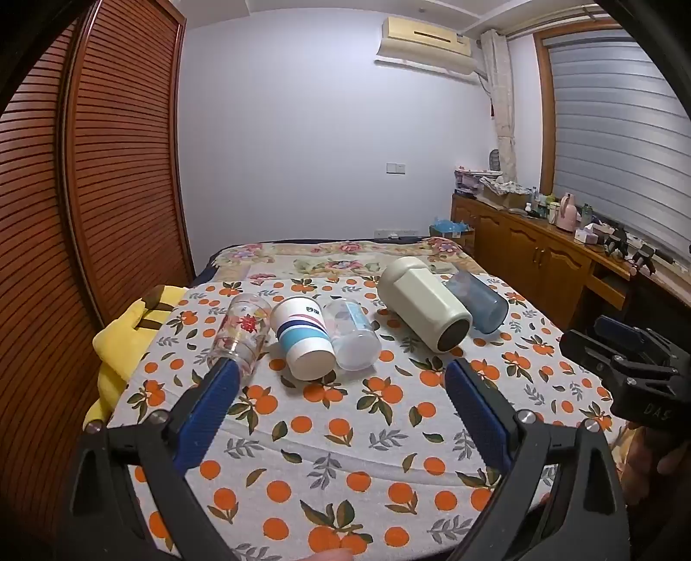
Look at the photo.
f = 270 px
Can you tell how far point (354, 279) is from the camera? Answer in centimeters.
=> Maybe 52.4 cm.
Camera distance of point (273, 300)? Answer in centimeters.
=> Approximately 44.5 cm.
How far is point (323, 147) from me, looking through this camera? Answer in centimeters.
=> Close to 194.8 cm.
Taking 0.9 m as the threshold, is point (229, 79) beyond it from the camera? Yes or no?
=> yes
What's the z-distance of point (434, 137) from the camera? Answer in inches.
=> Its depth is about 78.9 in.
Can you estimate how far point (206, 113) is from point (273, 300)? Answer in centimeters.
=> That's roughly 212.8 cm.
